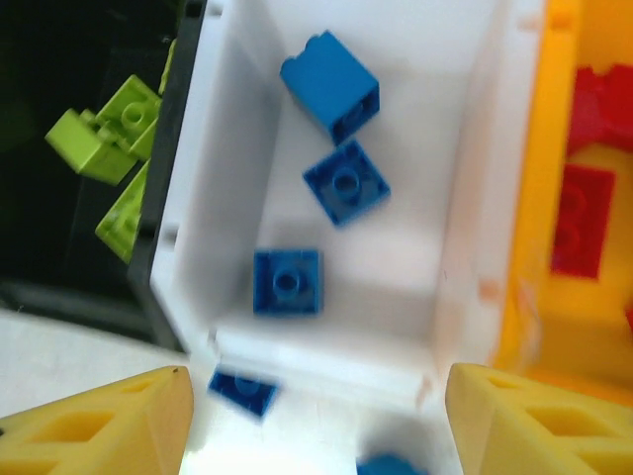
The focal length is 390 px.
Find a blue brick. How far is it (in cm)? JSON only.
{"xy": [328, 81], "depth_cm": 18.4}
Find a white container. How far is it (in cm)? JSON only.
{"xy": [451, 61], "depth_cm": 19.3}
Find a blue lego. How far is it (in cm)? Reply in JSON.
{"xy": [346, 182], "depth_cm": 18.9}
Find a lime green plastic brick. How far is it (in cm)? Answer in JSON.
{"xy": [117, 228], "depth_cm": 21.9}
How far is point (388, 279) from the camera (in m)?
0.202
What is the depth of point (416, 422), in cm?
19.4
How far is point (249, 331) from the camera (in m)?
0.172
